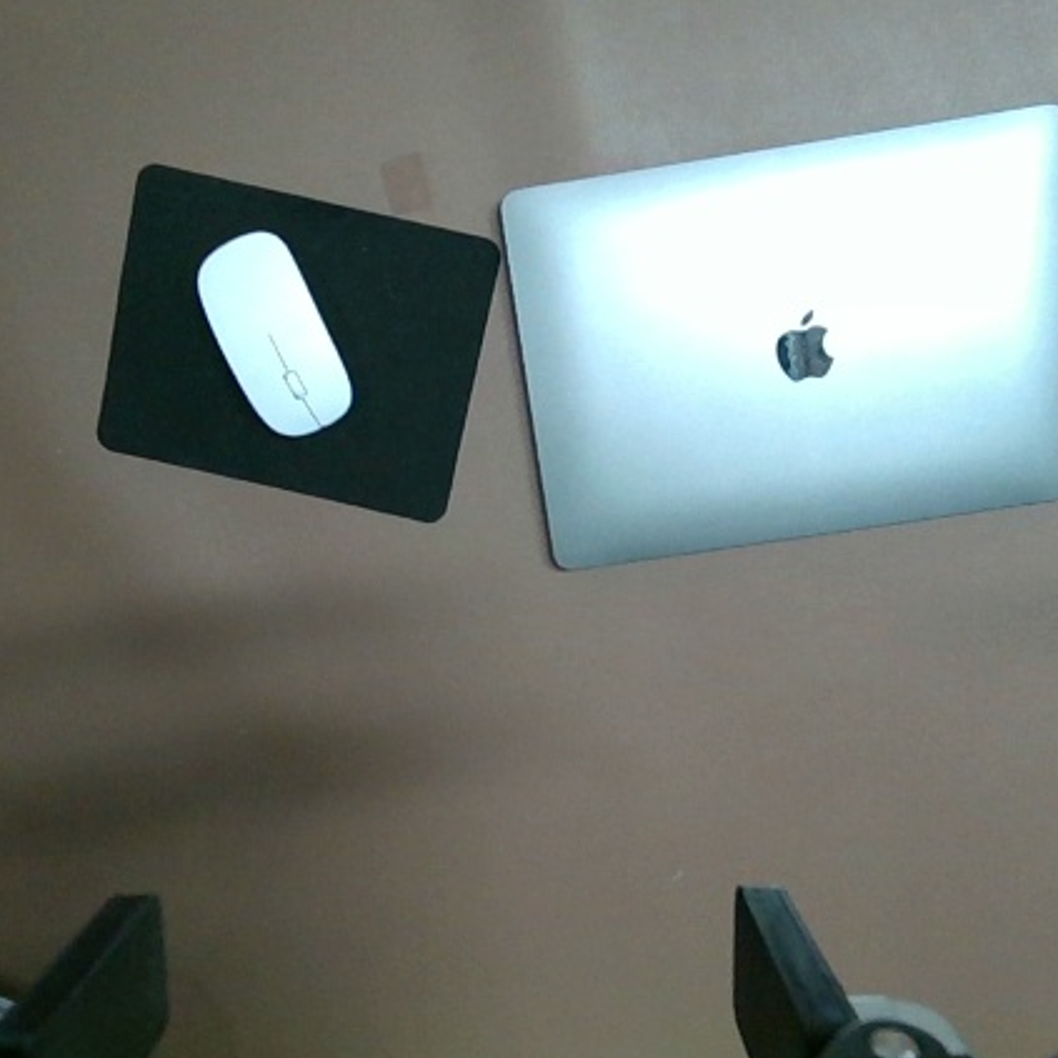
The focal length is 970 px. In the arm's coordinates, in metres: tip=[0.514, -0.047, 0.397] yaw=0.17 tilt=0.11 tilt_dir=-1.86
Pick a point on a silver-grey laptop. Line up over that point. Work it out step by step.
Silver-grey laptop: at (816, 336)
Going straight down, the gripper lands at: (531, 524)
Offset right in the picture ≈ 0.157 m
Offset up in the picture ≈ 0.102 m
Picture right, in the arm's axes = (cos(yaw), sin(yaw)) = (cos(0.17), sin(0.17)) = (0.986, 0.169)
Picture up, in the arm's axes = (-sin(yaw), cos(yaw)) = (-0.169, 0.986)
Move = offset right × picture right + offset up × picture up = 0.157 × (0.986, 0.169) + 0.102 × (-0.169, 0.986) = (0.138, 0.127) m
Target = tip + move = (0.514, -0.047) + (0.138, 0.127) = (0.652, 0.080) m
Length of the move = √(0.138² + 0.127²) = 0.188 m
Lined up before the move (within 0.02 m)? 0.188 ≥ 0.02, so no
